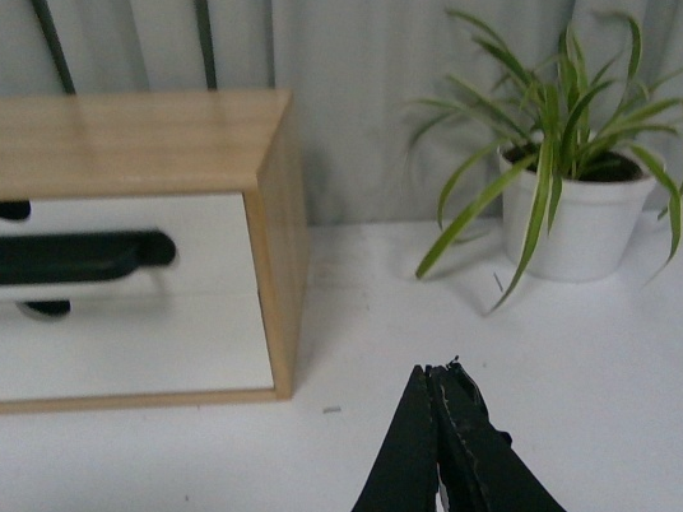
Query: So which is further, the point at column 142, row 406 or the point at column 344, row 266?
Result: point at column 344, row 266
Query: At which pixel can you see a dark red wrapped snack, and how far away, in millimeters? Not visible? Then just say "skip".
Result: skip
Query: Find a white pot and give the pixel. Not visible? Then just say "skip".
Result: column 570, row 226
